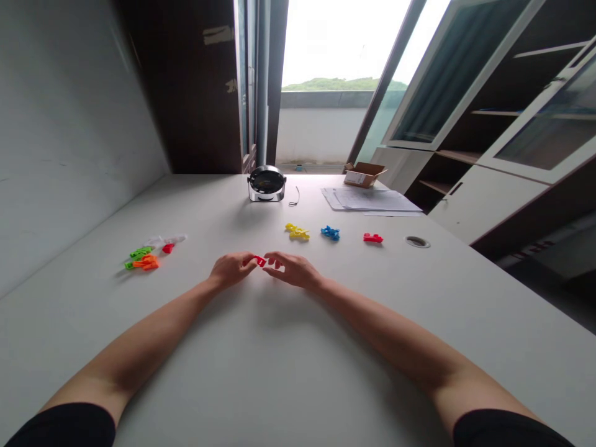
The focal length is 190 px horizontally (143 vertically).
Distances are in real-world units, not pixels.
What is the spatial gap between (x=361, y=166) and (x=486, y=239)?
126.4 centimetres

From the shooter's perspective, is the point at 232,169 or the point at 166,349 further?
the point at 232,169

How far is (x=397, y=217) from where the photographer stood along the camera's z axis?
0.82m

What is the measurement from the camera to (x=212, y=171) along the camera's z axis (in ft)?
3.47

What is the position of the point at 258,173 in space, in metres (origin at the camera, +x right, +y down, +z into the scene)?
(-0.154, -0.257, 0.738)

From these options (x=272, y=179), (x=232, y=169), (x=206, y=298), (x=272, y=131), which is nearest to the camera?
(x=206, y=298)

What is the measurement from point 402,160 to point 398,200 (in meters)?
1.33

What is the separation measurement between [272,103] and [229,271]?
1898 millimetres

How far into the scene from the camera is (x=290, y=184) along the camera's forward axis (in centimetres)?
102.5

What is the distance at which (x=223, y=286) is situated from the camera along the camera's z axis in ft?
1.27

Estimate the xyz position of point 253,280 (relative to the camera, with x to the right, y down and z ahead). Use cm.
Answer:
(-10.8, 18.6, 46.1)

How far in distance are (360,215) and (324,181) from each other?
39.6 centimetres

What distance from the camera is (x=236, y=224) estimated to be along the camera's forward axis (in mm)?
666

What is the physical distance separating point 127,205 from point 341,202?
36.76 inches

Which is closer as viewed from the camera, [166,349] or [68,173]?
[166,349]

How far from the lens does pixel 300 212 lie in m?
0.77

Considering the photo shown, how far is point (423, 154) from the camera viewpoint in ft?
6.33

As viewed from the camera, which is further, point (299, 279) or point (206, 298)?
point (299, 279)

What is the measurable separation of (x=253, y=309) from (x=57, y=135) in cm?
80.9

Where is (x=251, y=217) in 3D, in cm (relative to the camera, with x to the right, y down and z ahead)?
(-17.3, -2.9, 70.7)

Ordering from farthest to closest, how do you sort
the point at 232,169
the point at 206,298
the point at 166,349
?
the point at 232,169 → the point at 206,298 → the point at 166,349

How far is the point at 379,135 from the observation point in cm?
201.2

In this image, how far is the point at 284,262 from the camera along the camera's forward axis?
0.43 meters
